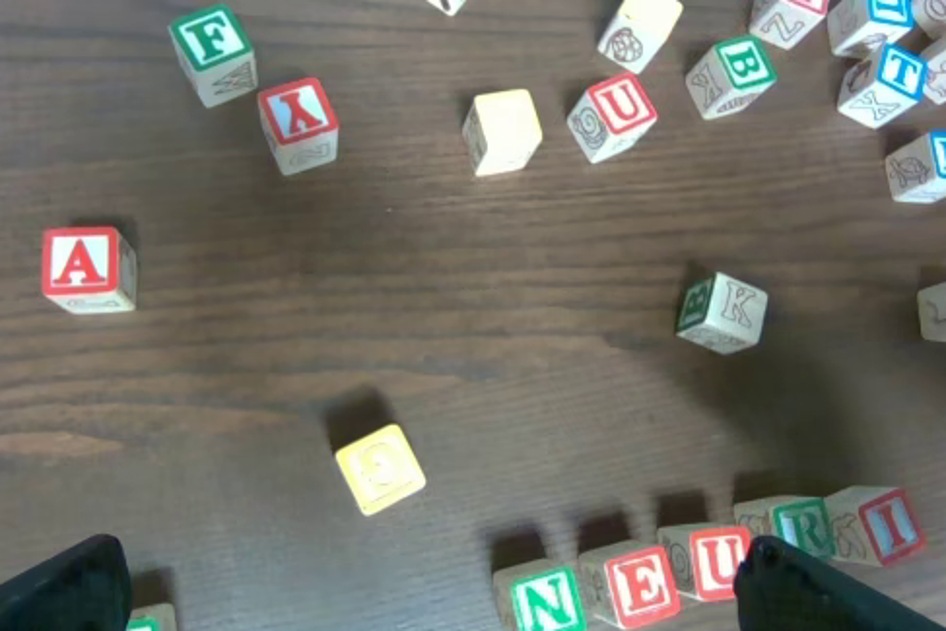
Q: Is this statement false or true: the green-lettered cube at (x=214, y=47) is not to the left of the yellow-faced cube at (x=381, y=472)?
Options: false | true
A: false
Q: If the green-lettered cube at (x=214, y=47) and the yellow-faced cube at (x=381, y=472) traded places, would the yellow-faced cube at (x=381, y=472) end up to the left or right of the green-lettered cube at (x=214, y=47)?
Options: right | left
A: left
